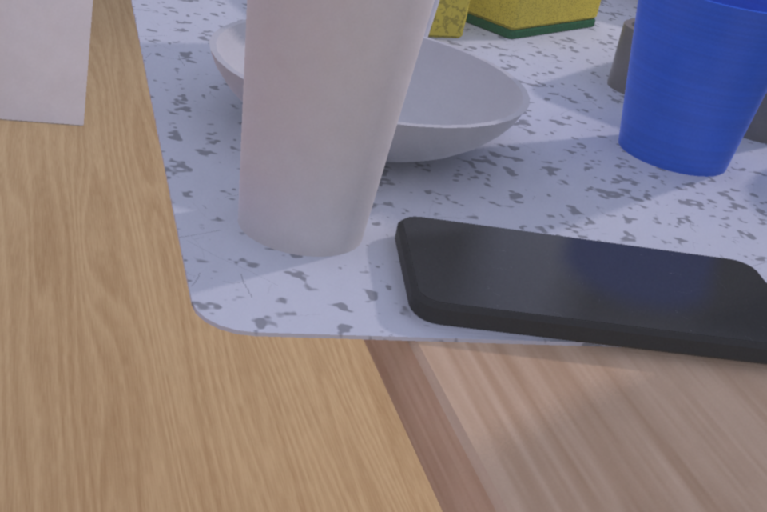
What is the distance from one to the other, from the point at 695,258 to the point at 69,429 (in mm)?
1291

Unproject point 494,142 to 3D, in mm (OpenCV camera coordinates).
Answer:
(54, -55, 546)

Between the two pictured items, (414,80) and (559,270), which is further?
(414,80)

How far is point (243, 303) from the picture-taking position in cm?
36.2

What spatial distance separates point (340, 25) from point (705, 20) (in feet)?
0.746

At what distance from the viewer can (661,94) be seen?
0.541m

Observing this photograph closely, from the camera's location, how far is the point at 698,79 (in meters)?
0.529

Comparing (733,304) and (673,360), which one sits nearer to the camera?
(673,360)

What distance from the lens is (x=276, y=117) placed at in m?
0.377

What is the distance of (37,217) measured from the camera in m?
2.131

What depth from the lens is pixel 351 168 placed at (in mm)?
386

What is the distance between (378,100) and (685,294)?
0.133 m

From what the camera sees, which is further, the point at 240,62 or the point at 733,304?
the point at 240,62

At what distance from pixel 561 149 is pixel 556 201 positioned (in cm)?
7.0

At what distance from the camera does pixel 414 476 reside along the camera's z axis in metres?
1.632

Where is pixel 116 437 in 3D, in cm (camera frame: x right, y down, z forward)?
(-37.3, 25.3, 158.5)

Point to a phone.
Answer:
(582,290)

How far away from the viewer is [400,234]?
1.359ft
